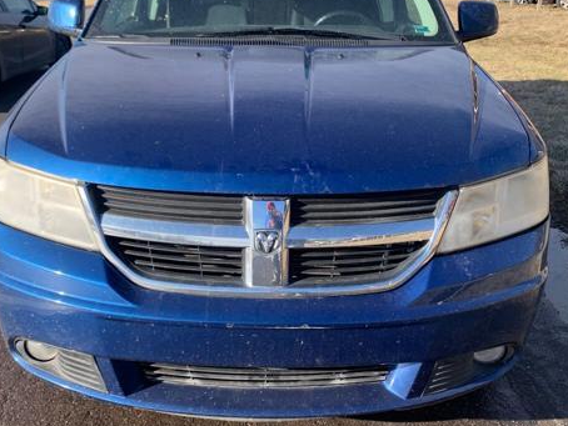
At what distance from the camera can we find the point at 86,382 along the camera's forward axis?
2063 millimetres

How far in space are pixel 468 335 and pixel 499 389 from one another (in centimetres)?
82

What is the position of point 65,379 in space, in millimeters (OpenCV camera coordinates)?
(-704, 535, 2104)

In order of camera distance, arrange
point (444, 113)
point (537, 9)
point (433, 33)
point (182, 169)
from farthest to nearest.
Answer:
point (537, 9)
point (433, 33)
point (444, 113)
point (182, 169)

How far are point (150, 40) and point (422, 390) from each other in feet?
6.40

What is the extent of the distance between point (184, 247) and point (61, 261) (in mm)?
377

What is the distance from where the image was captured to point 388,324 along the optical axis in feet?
6.19

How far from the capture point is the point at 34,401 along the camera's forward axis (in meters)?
2.53

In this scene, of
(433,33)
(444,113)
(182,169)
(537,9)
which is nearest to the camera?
(182,169)

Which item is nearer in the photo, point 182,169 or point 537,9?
point 182,169

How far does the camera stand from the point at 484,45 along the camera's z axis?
1325 cm

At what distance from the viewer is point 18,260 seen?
200cm

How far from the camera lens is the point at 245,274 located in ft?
6.18

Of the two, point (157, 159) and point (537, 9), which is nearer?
point (157, 159)

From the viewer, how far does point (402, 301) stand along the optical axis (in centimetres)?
190

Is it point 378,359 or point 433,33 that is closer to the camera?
point 378,359

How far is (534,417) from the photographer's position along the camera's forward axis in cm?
250

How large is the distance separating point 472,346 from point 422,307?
9.7 inches

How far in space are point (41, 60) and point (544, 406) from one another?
28.2 ft

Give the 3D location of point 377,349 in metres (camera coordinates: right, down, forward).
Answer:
(0.27, 0.40, 1.92)

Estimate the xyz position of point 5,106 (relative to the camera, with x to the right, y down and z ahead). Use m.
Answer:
(-3.43, -1.31, 7.88)

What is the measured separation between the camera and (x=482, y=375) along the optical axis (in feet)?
7.07

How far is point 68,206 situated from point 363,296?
3.01 feet
